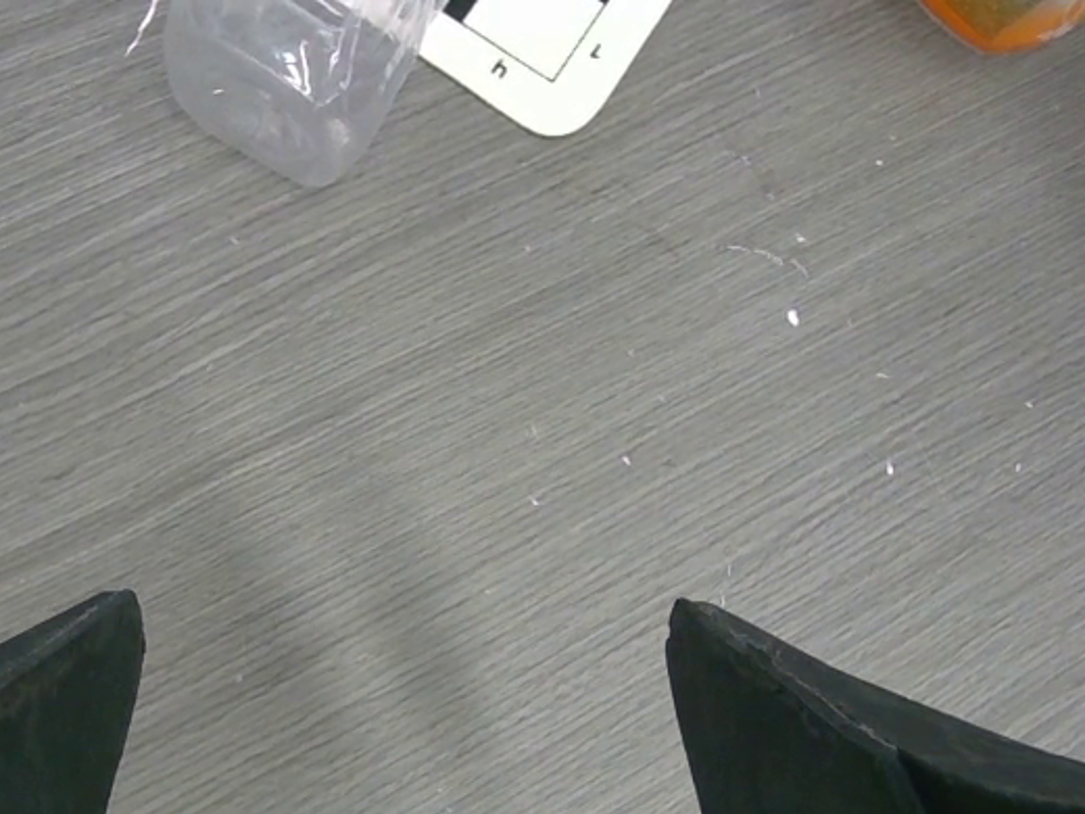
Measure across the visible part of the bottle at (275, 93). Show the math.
True size ≈ 6.8 cm
Endpoints: (174, 93), (395, 93)
Size in the image = 395 − 174 = 221 px
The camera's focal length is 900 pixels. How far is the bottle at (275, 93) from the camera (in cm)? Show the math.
Depth = focal length × true size / size in the image = 900 × 6.8 / 221 = 27.7 cm
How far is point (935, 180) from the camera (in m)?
0.327
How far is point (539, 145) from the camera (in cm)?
30.8
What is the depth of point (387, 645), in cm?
28.2
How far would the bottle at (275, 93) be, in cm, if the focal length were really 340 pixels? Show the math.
Depth = focal length × true size / size in the image = 340 × 6.8 / 221 = 10.5 cm
